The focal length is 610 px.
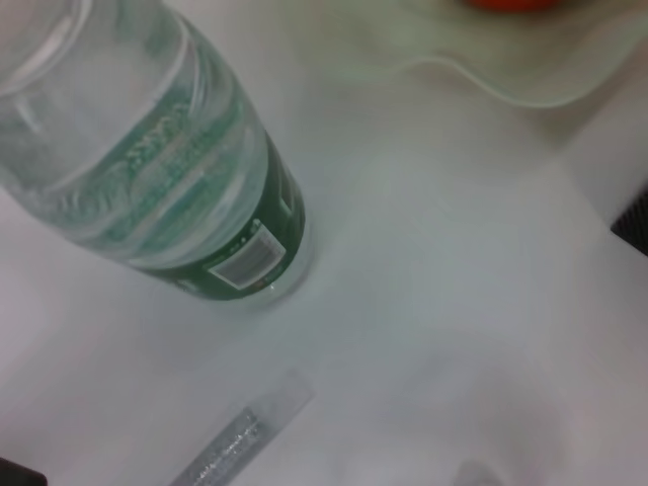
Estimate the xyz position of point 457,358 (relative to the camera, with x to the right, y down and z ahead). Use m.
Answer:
(0.047, 0.043, 0.229)

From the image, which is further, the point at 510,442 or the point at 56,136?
the point at 510,442

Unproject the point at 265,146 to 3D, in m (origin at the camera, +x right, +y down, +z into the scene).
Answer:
(-0.018, -0.027, 0.171)

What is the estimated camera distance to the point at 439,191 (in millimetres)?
247

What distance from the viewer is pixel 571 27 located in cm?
25.4

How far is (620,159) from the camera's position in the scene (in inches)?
9.42

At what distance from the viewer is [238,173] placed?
155mm

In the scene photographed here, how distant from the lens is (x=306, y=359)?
23.7cm

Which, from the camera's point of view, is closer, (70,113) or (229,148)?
(70,113)

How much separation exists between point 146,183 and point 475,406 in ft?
0.481

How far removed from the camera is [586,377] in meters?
0.220

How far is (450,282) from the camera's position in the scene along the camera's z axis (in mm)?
237

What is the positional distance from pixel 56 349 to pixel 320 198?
125mm

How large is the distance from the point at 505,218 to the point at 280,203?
9.8 centimetres

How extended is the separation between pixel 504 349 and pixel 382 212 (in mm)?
71

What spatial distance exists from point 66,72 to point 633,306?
0.201 metres

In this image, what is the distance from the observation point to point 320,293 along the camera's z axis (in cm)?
24.3

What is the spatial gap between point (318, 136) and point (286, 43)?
0.160 feet

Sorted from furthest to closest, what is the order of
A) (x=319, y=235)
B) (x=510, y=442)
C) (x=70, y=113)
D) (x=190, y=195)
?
(x=319, y=235), (x=510, y=442), (x=190, y=195), (x=70, y=113)

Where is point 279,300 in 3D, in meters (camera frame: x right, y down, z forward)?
(-0.020, 0.022, 0.245)

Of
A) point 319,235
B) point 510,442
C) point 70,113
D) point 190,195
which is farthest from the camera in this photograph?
point 319,235

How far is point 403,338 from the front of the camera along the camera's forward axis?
23.3 cm
